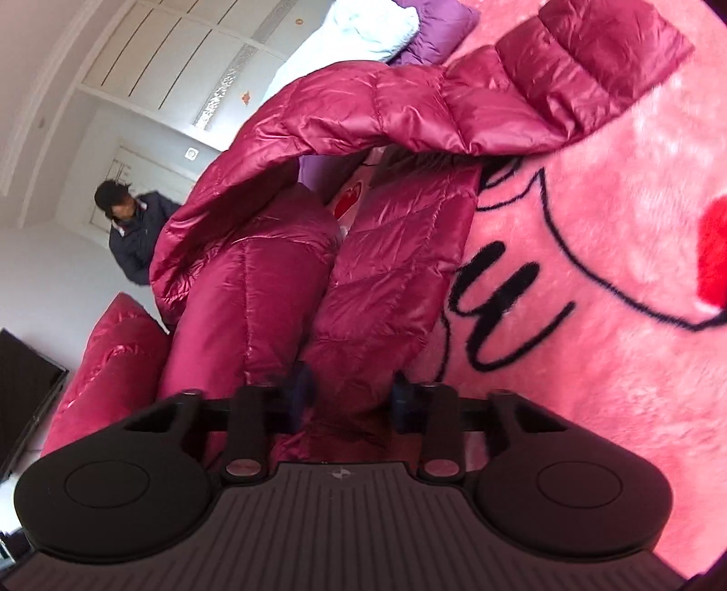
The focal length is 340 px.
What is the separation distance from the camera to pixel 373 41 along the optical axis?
11.61 inches

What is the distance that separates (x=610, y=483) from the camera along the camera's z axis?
4.2 centimetres

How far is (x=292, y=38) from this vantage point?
1.893 meters

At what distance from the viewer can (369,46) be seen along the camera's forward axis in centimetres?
29.9

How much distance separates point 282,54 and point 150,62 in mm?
999

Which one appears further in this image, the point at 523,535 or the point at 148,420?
the point at 148,420

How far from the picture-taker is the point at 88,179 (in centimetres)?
209.2

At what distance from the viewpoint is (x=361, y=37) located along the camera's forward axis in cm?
30.1

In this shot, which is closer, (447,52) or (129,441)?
(129,441)

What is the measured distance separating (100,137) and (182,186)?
3.088 ft

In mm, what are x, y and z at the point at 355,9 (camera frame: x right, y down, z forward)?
(5, -357, 312)

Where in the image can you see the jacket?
(346, 218)

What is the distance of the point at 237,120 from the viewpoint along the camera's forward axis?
199.5 centimetres

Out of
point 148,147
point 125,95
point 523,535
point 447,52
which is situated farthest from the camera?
point 148,147

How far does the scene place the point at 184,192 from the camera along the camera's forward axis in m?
2.426

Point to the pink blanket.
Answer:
(591, 273)

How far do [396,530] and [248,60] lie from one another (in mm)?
2583

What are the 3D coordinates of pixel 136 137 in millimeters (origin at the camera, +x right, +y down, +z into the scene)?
(-1767, -1270, 2135)

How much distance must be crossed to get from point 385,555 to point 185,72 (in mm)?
2642
